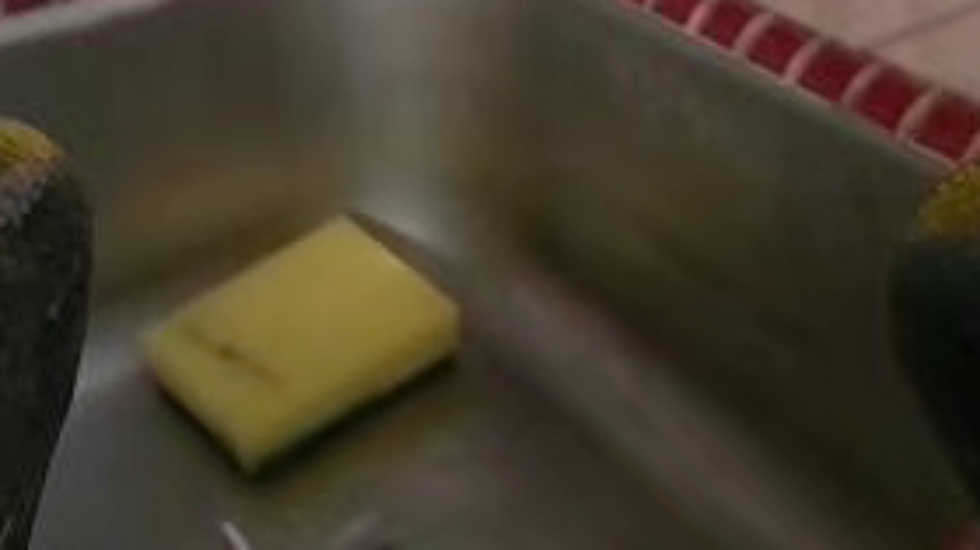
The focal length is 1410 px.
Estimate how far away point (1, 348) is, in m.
0.08
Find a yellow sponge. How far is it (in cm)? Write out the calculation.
Location: (330, 320)
Edge pixels: (187, 408), (413, 274)
Apparent size = sqrt((413 - 187)**2 + (408 - 274)**2) = 263 px
True size ~ 9.4 cm
Depth = focal length * true size / apparent size = 1410 * 9.4 / 263 = 50.4 cm
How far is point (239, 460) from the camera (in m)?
0.47
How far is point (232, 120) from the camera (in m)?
0.50
